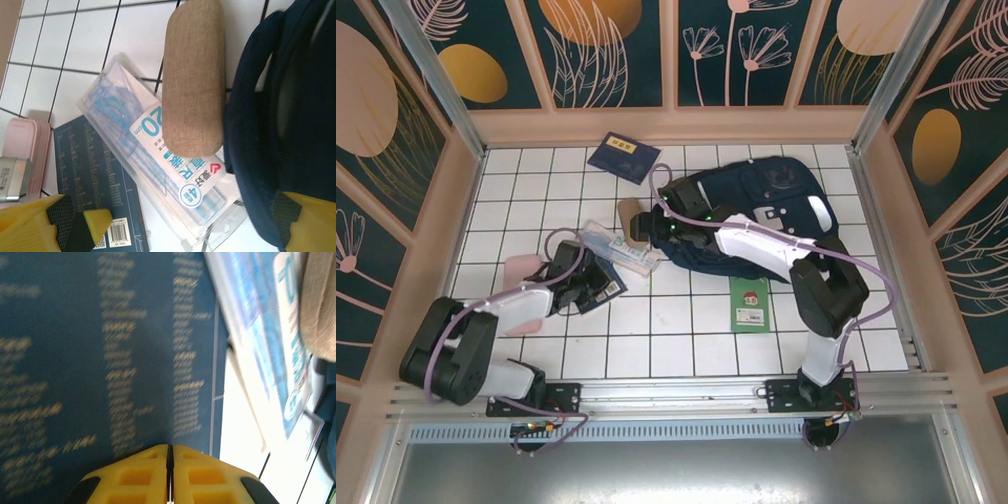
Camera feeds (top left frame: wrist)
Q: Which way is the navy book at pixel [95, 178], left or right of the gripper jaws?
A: left
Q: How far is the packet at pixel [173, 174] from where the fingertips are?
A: 12 centimetres
